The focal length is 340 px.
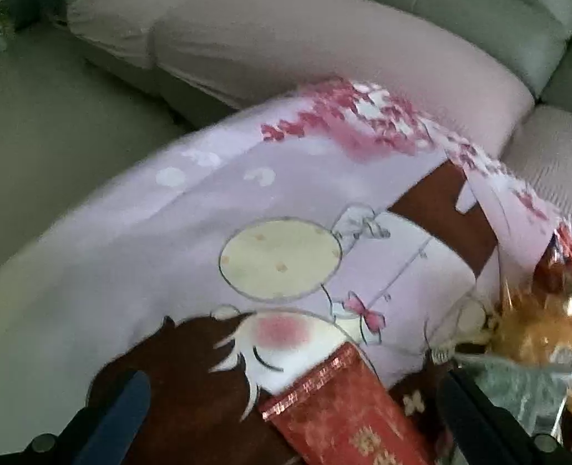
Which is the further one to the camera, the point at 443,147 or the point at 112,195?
the point at 443,147

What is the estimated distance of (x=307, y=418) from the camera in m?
0.146

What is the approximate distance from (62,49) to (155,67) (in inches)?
55.21

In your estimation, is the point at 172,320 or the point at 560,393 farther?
the point at 172,320

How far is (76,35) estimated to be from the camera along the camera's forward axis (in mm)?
956

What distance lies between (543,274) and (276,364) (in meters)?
0.198

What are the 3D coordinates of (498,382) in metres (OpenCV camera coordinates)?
(0.101, 0.068, 0.126)

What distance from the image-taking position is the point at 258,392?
0.153 meters

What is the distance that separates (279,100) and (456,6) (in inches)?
30.51

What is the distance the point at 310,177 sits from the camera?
0.243 metres

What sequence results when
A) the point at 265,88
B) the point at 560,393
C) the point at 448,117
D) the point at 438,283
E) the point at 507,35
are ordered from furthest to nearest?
the point at 507,35
the point at 265,88
the point at 448,117
the point at 438,283
the point at 560,393

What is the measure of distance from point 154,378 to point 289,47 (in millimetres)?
533

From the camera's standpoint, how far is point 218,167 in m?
0.240

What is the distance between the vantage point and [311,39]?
523 millimetres

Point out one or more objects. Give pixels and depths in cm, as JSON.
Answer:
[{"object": "red foil snack packet", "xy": [362, 450], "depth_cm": 13.7}]

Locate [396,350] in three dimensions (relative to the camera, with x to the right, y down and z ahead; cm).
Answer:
(6.2, 6.5, 17.4)

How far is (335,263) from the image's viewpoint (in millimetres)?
198

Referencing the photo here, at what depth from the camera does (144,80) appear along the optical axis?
0.814 m
